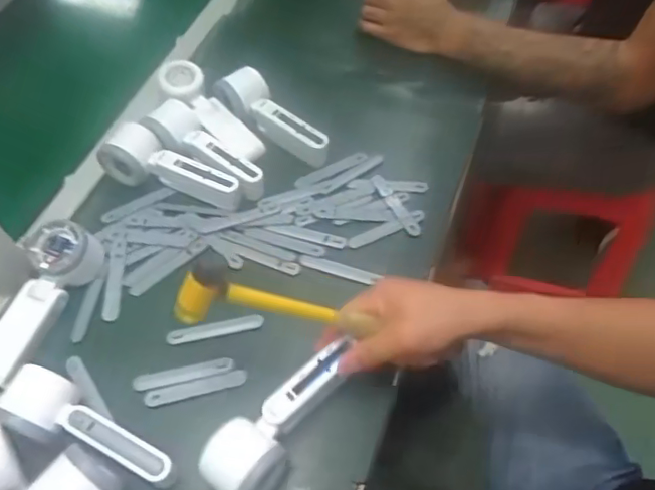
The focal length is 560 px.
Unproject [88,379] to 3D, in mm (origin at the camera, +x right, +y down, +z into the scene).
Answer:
(-229, 129, 541)

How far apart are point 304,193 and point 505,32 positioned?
34.4cm

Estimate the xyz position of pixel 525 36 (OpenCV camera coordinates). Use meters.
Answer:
(0.256, -0.269, 0.724)

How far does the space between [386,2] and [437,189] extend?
0.983ft

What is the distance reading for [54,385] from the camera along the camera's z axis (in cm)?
49.1

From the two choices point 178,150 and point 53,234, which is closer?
point 53,234

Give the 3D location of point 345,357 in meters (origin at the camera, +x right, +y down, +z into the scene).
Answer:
(0.015, 0.097, 0.484)

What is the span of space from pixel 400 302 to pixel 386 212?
0.180 meters

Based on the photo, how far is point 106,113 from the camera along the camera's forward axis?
6.509 ft

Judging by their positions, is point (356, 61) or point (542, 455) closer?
point (542, 455)

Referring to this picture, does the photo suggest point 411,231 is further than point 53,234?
Yes

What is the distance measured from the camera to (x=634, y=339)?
1.581 feet

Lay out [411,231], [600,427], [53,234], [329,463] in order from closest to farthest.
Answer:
[329,463] < [53,234] < [411,231] < [600,427]

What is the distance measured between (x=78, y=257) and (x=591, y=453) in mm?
606

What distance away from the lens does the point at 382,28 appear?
2.619 ft

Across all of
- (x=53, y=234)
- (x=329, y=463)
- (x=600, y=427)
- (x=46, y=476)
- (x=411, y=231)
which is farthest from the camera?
(x=600, y=427)

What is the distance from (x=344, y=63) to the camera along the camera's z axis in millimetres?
788

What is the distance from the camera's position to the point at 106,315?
573 mm

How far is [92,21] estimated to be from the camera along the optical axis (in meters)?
1.675

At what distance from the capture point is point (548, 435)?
0.671 meters

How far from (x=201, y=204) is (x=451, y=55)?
0.393m

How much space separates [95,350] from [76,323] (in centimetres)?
3.6

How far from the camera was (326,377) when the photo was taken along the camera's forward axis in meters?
0.484
